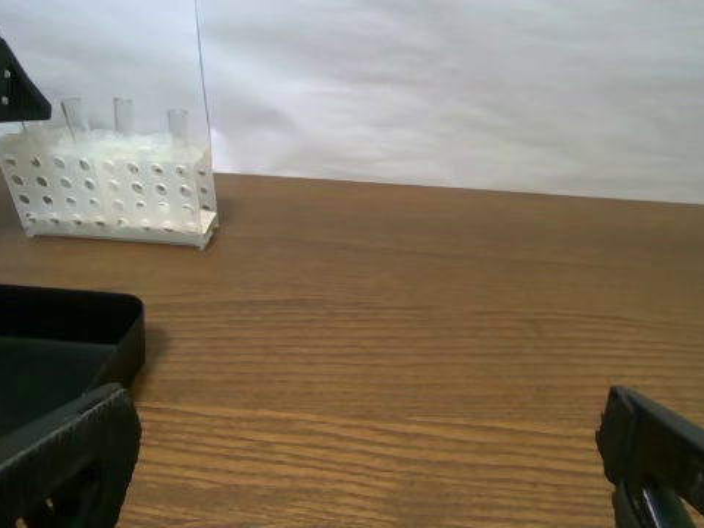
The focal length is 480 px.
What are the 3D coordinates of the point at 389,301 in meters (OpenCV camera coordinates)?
(0.032, 0.032, 0.411)

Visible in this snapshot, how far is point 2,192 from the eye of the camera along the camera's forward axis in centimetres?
55.1

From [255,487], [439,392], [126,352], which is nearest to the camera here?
[255,487]

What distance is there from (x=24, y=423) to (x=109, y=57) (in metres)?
0.437

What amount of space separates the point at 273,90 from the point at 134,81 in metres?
0.165

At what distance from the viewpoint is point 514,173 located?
608mm

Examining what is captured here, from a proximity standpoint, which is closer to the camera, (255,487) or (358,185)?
(255,487)

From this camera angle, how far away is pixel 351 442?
0.950 feet

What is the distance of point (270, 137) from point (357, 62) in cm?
13.9

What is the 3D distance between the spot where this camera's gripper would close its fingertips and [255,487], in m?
0.197

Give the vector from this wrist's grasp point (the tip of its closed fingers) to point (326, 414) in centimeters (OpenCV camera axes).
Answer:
(-2.0, 6.6, 20.9)

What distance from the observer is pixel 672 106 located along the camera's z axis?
0.548 m

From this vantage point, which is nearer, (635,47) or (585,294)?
(585,294)

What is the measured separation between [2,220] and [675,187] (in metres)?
0.786

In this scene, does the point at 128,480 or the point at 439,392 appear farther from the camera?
the point at 439,392

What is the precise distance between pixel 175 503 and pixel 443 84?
19.39 inches

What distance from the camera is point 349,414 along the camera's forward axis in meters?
0.307

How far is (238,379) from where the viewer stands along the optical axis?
32.9cm

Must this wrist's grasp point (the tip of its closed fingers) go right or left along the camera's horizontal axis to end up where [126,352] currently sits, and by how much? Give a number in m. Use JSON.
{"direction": "left", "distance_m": 0.144}

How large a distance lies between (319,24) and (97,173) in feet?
0.918

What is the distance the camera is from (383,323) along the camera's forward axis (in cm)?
38.6

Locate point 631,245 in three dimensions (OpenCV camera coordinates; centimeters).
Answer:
(30.7, -2.0, 51.3)

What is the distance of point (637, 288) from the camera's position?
0.444 m

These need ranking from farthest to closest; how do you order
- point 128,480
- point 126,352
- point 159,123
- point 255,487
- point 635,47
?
point 159,123 → point 635,47 → point 126,352 → point 255,487 → point 128,480

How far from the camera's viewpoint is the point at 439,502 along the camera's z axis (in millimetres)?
258

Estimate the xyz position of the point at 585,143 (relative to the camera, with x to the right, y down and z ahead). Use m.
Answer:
(0.289, -0.149, 0.580)

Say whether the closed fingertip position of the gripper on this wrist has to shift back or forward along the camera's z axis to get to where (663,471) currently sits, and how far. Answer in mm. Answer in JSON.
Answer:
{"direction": "back", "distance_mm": 26}
